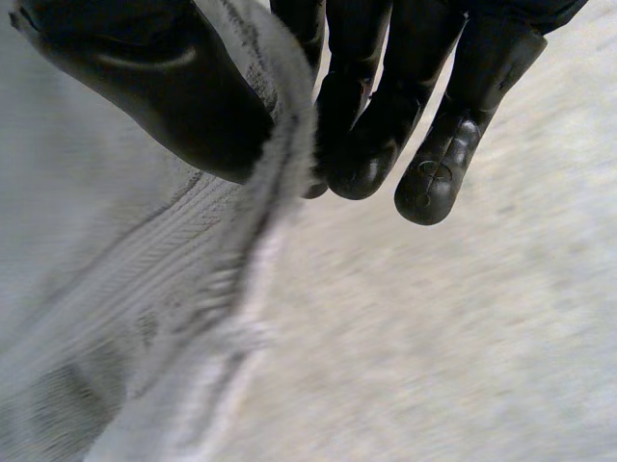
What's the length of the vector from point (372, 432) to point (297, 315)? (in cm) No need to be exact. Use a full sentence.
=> The segment joining point (372, 432) and point (297, 315) has a length of 19 centimetres.
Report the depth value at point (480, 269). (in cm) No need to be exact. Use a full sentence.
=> The camera is separated from point (480, 269) by 52 centimetres.
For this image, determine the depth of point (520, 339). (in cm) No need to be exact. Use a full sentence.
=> Point (520, 339) lies at roughly 51 centimetres from the camera.
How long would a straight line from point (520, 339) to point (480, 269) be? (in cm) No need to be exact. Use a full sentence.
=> Point (520, 339) and point (480, 269) sit about 11 centimetres from each other.
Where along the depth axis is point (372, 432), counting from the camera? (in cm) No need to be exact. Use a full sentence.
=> The camera sees point (372, 432) at a depth of 51 centimetres.
